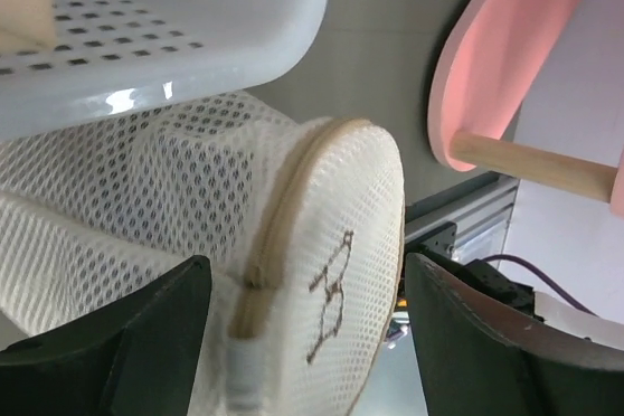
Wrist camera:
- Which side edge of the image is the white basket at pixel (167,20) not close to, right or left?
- Right
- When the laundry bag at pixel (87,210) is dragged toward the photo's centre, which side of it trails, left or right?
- Left
